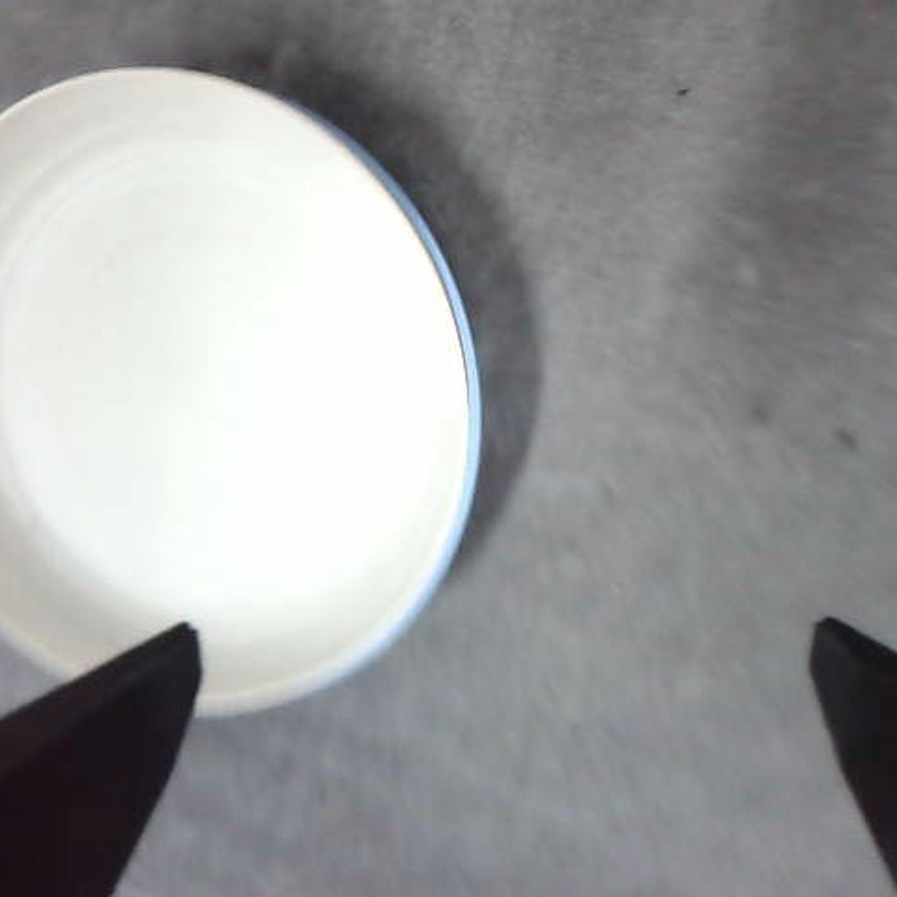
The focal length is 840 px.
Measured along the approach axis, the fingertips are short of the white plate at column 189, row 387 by 0.18 m.
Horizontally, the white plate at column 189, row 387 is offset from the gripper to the left.
